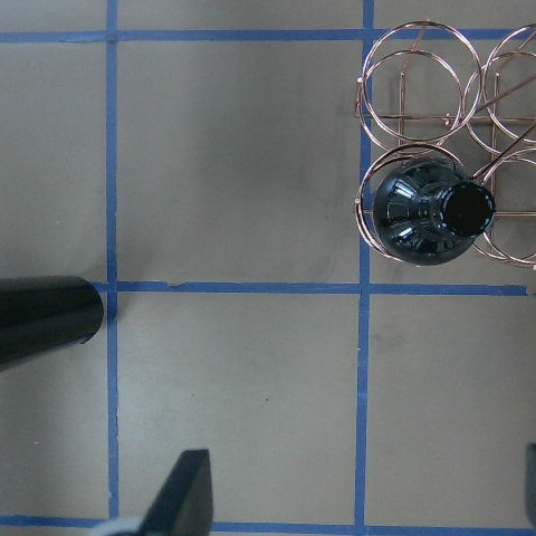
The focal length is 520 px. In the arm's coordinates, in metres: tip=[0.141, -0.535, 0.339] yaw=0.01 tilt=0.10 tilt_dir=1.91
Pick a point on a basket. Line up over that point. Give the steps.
Basket: pixel (403, 118)
Spot straight below the gripper: (352, 330)
Gap right in the picture ≈ 0.051 m
Gap up in the picture ≈ 0.200 m
Picture right, in the arm's axes = (cos(yaw), sin(yaw)) = (cos(0.01), sin(0.01)) = (1.000, 0.010)
Picture up, in the arm's axes = (-sin(yaw), cos(yaw)) = (-0.010, 1.000)
Move = gap right · picture right + gap up · picture up = 0.051 · (1.000, 0.010) + 0.200 · (-0.010, 1.000) = (0.049, 0.201) m
New position = tip + move = (0.141, -0.535) + (0.049, 0.201) = (0.190, -0.334) m
Length of the move = √(0.049² + 0.201²) = 0.207 m
Lined up already (within 0.02 m)? 0.207 ≥ 0.02, so no
